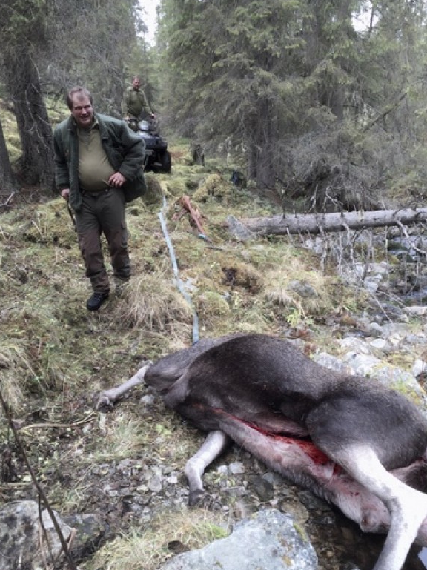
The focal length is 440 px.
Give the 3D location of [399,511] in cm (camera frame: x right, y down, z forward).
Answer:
(103, 126, 234)

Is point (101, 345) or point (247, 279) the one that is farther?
point (247, 279)

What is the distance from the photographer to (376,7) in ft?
35.2

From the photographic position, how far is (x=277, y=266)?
6.92 meters

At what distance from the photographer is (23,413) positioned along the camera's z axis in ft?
11.0

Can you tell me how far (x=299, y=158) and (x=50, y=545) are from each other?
9.71 meters

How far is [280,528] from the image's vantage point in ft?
7.97

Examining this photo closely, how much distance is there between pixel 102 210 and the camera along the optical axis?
473cm

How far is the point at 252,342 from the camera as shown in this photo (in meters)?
3.49

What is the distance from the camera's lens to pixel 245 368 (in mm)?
3351

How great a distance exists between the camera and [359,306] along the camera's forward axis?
620 centimetres

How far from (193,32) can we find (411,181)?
25.2ft

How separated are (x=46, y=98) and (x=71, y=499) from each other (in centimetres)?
1583

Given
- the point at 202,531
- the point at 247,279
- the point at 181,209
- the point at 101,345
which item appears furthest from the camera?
the point at 181,209

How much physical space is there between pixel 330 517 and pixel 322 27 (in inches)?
430

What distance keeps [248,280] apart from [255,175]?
6869 mm

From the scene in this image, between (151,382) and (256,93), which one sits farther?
(256,93)

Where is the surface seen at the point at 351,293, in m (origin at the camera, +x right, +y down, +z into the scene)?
(2.05, 0.13, 6.48)

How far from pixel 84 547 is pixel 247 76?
10739 mm

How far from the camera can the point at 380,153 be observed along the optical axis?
34.1 ft

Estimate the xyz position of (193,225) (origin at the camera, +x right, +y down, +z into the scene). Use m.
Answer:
(-0.38, -1.09, 8.16)

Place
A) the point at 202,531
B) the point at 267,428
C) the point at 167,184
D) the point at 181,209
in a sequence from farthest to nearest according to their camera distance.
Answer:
1. the point at 167,184
2. the point at 181,209
3. the point at 267,428
4. the point at 202,531

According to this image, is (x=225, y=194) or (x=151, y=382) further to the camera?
(x=225, y=194)
